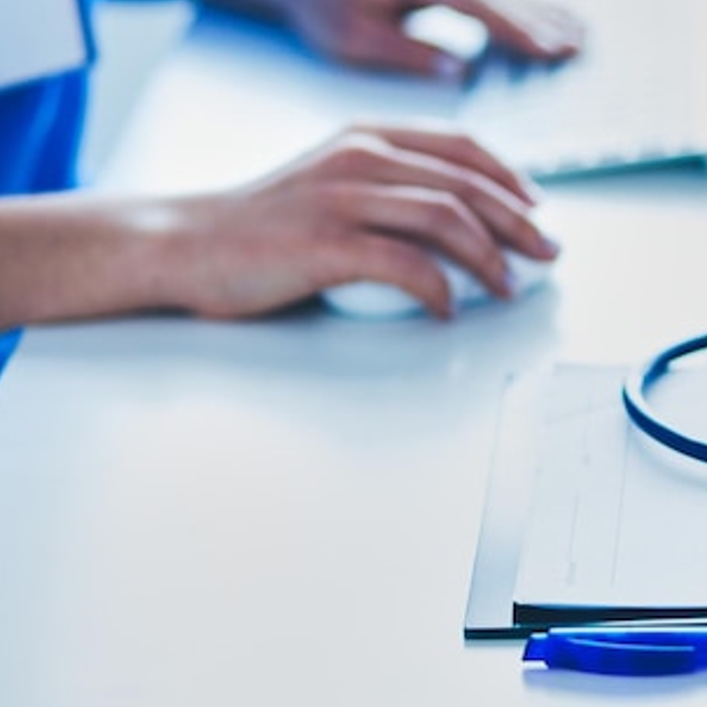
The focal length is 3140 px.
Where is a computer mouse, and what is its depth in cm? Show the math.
Position in the image: (456, 276)
Edges: (327, 306), (549, 271)
Size in the image = √((549 - 327)² + (306 - 271)²) = 225 px
True size ≈ 9.8 cm
Distance = focal length · true size / size in the image = 3140 · 9.8 / 225 = 136.8 cm
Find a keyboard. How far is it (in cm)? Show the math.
Position in the image: (598, 101)
Edges: (453, 110), (698, 96)
Size in the image = √((698 - 453)² + (110 - 96)²) = 245 px
True size ≈ 12.2 cm
Distance = focal length · true size / size in the image = 3140 · 12.2 / 245 = 156.4 cm
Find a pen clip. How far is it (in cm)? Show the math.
Position in the image: (610, 654)
Edges: (526, 649), (694, 661)
Size in the image = √((694 - 526)² + (661 - 649)²) = 168 px
True size ≈ 6.0 cm
Distance = focal length · true size / size in the image = 3140 · 6.0 / 168 = 112.1 cm
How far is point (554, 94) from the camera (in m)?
1.58
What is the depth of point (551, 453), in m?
1.25
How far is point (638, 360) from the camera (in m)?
1.33
